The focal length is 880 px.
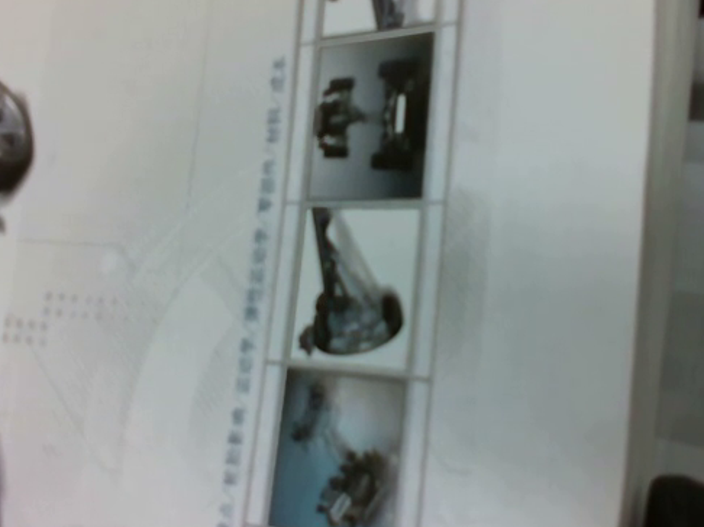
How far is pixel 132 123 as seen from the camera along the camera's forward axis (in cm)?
14.9

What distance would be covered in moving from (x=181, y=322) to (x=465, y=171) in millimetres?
53

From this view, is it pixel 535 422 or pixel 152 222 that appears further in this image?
pixel 152 222

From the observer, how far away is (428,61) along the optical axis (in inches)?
4.77

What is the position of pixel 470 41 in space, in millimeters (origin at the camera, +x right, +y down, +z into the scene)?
(16, -29, 118)

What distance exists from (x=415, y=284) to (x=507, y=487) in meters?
0.03

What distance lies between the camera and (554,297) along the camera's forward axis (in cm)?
11.0

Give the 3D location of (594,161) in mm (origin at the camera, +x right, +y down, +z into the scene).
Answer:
(30, -13, 109)

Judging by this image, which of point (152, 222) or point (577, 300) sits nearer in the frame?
point (577, 300)

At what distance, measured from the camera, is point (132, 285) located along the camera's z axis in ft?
0.48

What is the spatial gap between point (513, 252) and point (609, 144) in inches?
0.69

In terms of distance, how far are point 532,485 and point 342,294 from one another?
3.7cm

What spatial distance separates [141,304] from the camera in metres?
0.14

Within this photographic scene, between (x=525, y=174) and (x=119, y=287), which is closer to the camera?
(x=525, y=174)

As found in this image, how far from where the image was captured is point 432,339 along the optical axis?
4.60 inches

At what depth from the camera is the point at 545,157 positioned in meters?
0.11

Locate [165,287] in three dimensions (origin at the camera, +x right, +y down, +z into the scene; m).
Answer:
(-0.030, 0.004, 0.142)

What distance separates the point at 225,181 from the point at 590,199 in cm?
5.7

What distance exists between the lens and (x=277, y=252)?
131 millimetres

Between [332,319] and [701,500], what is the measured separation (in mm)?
54

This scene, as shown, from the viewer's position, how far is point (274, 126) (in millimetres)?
133
